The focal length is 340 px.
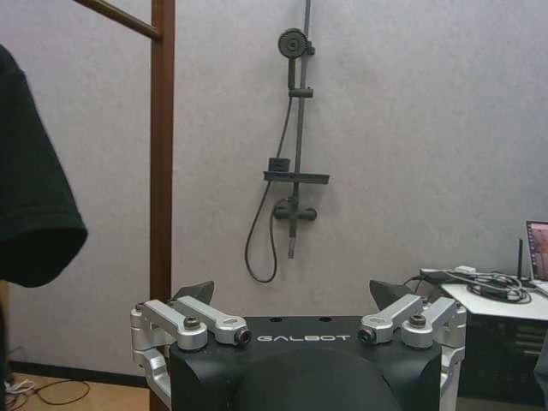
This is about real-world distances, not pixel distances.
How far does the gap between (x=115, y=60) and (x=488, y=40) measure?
1.655 m

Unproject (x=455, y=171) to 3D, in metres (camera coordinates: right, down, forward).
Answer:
(0.783, -0.172, 1.470)

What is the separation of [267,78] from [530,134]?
115.4 centimetres

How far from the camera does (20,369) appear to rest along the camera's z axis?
1.779m

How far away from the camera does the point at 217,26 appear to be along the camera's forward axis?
1.513m

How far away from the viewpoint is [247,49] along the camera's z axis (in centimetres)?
150.9

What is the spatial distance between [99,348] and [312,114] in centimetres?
157.6

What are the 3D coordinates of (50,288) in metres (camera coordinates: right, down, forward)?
(-1.154, 0.394, 1.713)

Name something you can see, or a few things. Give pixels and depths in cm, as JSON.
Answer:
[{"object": "black garment", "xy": [30, 183], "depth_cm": 27.6}, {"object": "rack post", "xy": [163, 145], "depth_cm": 74.8}]

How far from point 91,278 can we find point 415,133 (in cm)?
169.7

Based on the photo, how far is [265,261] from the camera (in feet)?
5.224

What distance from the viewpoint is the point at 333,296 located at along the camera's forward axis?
157.5 centimetres

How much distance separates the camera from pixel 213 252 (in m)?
1.613

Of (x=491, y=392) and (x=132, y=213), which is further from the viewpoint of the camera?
(x=132, y=213)

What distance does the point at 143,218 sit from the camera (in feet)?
5.335

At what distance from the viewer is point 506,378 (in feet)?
4.327
